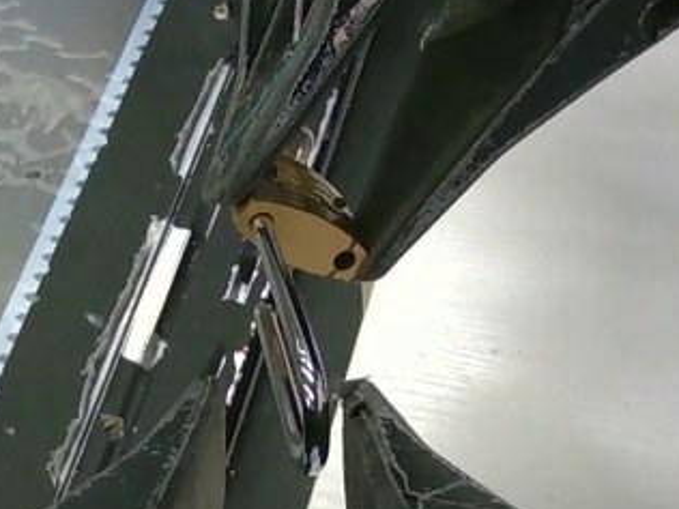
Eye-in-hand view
### Say how far the spot at pixel (561,379) is from the spot at pixel (190,415). [cm] Just the number.
24.9

### What distance is there between the spot at pixel (123,179) and the spot at pixel (362,325) in cm? Just the number.
14.7

### distance from camera to the spot at pixel (561,379) in cm? Just the number.
34.2

### Which one is farther, camera-wise: the spot at pixel (123,179) or the spot at pixel (252,404)?
spot at pixel (123,179)

### How far back from the lens is the spot at pixel (5,18) in cm? Just the number.
48.9

### Can you tell how far the spot at pixel (362,325) is from the camera in cm? Just the number.
36.8

